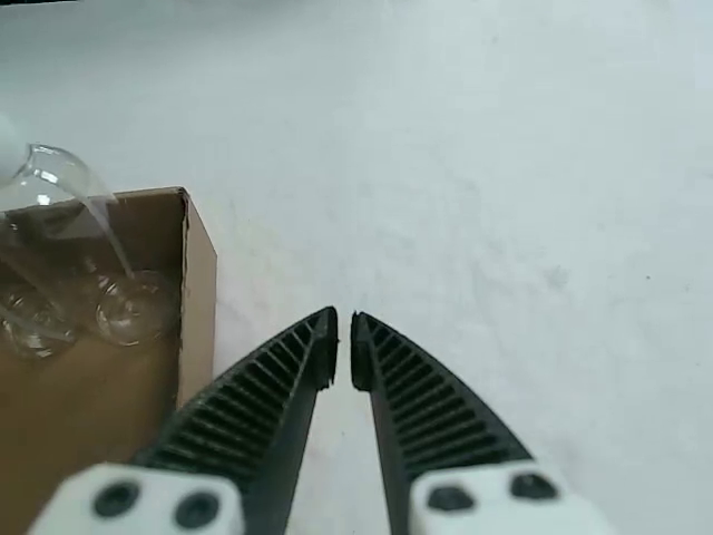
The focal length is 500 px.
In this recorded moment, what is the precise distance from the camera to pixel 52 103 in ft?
1.165

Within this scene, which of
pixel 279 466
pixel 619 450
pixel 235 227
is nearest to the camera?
pixel 279 466

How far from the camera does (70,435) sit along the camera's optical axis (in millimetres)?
220

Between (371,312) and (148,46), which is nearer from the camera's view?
(371,312)

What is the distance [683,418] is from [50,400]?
0.925 ft

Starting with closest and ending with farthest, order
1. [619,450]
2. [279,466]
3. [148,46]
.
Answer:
[279,466] → [619,450] → [148,46]

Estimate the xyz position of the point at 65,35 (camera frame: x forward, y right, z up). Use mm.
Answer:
(407, -245, 189)

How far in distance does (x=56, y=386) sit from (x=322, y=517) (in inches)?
5.40

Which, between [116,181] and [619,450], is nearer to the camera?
[619,450]

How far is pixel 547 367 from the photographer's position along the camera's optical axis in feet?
0.768

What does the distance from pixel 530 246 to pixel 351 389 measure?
12.5cm

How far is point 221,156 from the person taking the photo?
320 millimetres

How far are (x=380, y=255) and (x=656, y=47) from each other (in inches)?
11.35

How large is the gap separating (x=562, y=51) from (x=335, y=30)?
0.576 ft

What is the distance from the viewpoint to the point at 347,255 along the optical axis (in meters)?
0.272

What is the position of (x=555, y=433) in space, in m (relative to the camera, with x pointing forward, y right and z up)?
(0.217, 0.081, -0.071)

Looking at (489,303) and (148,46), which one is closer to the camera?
(489,303)

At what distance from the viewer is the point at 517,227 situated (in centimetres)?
28.2

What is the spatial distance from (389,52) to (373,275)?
20.8 cm

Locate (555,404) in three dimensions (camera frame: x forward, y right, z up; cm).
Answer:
(22.4, 8.4, -6.1)

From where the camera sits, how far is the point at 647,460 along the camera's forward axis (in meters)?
0.211

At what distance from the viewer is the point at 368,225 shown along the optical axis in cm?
28.4

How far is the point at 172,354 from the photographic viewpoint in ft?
0.800
